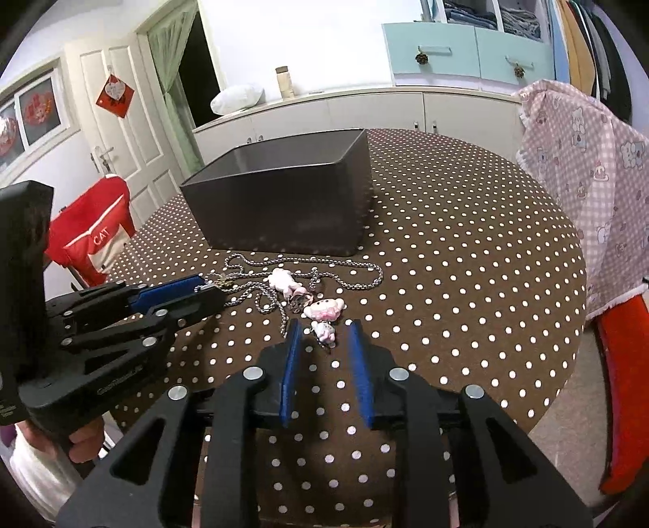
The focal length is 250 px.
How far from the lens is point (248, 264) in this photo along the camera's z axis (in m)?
0.188

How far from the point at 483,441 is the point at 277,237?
0.562 feet

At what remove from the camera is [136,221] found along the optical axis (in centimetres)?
146.5

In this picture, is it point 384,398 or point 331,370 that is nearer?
point 384,398

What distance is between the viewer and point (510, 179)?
0.212 m

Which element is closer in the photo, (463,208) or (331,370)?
(331,370)

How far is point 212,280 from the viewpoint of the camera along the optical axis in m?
0.184

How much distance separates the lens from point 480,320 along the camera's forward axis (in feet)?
0.379

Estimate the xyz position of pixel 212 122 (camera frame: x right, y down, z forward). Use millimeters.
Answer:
(-580, -734, 1057)

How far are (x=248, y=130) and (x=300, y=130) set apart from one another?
26.6cm

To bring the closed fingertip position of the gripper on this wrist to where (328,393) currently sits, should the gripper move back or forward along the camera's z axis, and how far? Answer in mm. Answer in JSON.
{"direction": "back", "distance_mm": 23}

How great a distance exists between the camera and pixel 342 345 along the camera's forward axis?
0.125 meters

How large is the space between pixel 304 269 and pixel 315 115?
3.088 feet

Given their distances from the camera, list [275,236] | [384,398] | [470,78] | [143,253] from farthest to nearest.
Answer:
[470,78]
[143,253]
[275,236]
[384,398]

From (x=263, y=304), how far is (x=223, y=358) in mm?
44

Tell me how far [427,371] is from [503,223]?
14.4cm

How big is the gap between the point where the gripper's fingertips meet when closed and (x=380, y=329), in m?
0.029

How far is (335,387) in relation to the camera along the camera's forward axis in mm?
108

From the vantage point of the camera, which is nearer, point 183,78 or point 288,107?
point 288,107

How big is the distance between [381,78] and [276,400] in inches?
57.40

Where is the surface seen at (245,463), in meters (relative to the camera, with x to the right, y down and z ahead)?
(-0.018, 0.046, 0.042)

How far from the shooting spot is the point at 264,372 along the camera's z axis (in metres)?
0.075

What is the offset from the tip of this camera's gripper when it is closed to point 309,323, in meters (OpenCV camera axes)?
(-0.010, -0.003, 0.010)

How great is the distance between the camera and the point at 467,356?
0.339ft

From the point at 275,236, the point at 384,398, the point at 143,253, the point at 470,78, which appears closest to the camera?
the point at 384,398

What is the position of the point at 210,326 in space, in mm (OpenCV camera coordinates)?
(-75, 41, 150)

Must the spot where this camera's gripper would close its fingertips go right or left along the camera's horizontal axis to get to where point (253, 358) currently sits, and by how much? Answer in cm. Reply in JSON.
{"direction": "left", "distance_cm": 4.0}
